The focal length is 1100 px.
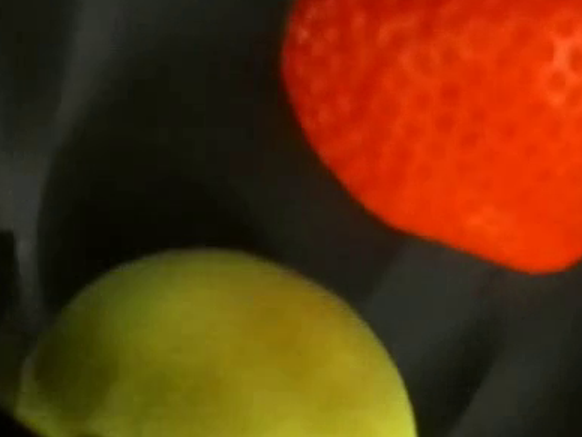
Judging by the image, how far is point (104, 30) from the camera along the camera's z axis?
0.500 feet

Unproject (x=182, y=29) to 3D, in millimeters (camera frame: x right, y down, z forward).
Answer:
(-16, -27, 155)

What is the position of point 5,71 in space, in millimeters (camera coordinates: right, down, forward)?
(-40, -21, 151)

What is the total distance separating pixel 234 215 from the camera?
0.176 meters

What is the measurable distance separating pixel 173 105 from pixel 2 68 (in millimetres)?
26

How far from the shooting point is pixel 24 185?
0.164m

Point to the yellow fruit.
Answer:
(234, 386)

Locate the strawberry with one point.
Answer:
[482,63]

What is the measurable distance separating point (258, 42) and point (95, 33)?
0.024 m

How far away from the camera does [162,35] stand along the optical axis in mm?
155

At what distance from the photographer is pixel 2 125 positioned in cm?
15.6

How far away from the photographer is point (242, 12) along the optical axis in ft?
0.510

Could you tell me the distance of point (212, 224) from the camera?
0.176 m

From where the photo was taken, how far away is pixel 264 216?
17.7 centimetres
